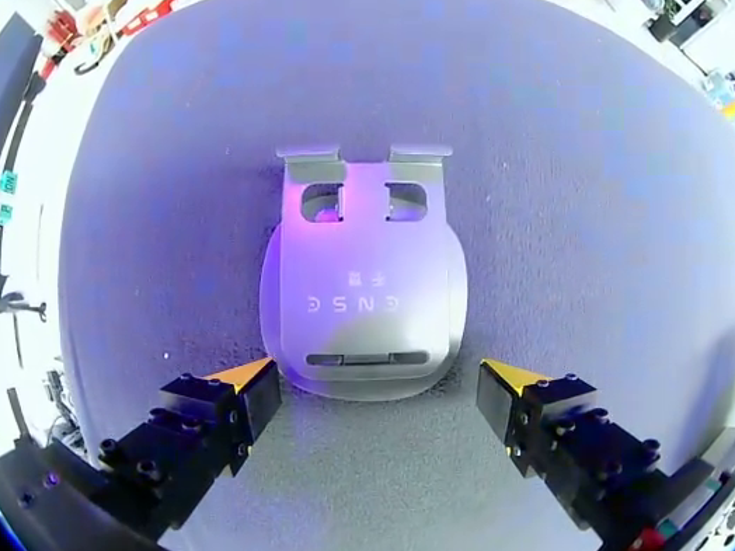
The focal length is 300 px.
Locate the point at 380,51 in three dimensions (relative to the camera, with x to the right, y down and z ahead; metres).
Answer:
(0.006, -0.116, 0.122)

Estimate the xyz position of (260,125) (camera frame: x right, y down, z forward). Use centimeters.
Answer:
(-5.1, -6.9, 11.9)

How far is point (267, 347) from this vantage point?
0.12 meters

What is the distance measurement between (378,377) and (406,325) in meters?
0.02

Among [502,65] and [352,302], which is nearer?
[352,302]

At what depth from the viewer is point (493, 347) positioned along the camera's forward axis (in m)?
0.12

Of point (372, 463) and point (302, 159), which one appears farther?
point (372, 463)

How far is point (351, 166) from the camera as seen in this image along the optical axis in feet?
0.33

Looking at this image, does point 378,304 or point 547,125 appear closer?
point 378,304

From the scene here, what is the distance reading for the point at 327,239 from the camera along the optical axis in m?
0.10

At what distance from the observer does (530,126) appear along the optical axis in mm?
122

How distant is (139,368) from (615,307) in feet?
0.83

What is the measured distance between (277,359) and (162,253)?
0.07 metres

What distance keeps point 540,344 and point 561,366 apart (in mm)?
20

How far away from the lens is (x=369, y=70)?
0.12 m

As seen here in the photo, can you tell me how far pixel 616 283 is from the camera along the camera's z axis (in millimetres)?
119

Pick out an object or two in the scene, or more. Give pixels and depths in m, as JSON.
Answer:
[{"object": "metal phone stand", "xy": [363, 288], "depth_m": 0.099}]

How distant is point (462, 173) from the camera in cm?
12.0
